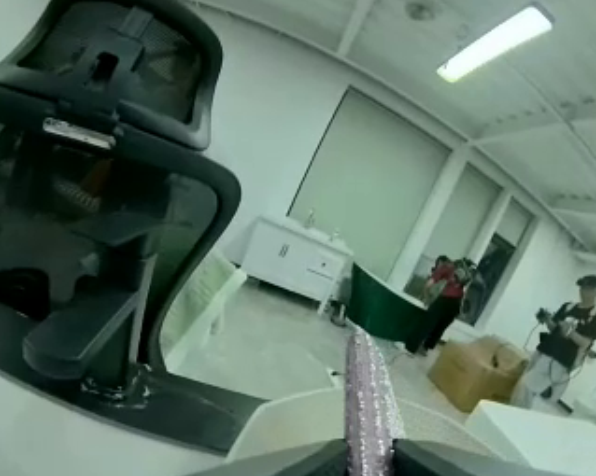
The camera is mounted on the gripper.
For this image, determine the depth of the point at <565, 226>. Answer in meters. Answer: 3.25
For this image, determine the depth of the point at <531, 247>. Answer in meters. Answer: 3.42
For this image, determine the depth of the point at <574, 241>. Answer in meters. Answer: 3.41
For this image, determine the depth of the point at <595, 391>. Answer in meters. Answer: 2.09
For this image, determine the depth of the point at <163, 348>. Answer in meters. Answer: 0.68
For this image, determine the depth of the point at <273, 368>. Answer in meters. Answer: 1.69
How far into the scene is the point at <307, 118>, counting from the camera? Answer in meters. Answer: 3.25
